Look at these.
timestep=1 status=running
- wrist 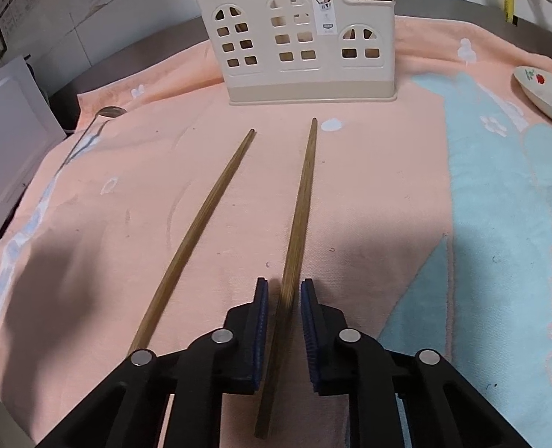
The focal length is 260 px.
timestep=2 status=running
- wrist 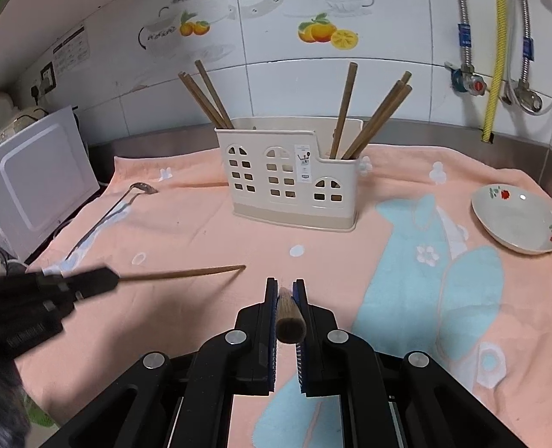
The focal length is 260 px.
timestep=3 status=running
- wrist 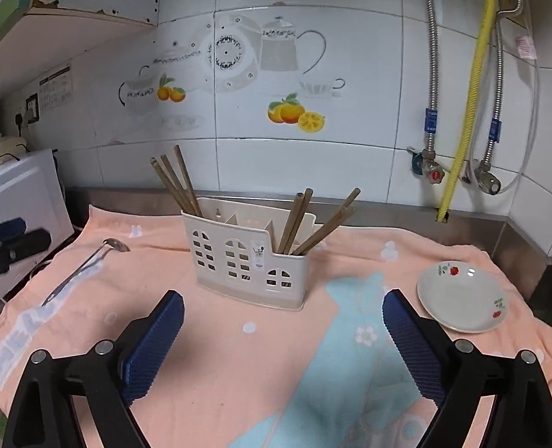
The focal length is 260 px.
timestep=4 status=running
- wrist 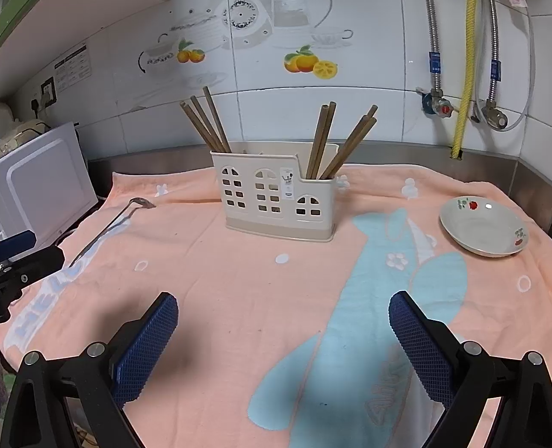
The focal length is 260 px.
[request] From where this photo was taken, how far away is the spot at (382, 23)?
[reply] 13.7 in
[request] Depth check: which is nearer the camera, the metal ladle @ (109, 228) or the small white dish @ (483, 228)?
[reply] the small white dish
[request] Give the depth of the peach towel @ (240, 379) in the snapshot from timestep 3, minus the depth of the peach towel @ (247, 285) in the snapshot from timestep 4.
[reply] -2.4 in
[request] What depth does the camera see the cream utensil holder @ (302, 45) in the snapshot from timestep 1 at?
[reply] 8.1 in
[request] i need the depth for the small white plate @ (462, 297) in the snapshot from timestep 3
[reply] 14.9 in
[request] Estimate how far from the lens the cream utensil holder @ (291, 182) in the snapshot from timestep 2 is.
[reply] 13.3 in
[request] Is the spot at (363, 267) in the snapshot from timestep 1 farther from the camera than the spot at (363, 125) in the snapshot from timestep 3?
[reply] no
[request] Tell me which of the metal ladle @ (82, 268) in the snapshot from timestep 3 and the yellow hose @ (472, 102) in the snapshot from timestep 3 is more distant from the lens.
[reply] the metal ladle
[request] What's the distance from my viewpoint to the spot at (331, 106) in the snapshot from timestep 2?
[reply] 16.8 in
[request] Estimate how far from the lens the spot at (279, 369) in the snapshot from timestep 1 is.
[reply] 4.2 in
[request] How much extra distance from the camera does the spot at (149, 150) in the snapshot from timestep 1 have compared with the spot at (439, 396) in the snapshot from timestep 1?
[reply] 8.3 in
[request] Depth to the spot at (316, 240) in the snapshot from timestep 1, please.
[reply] 5.7 in
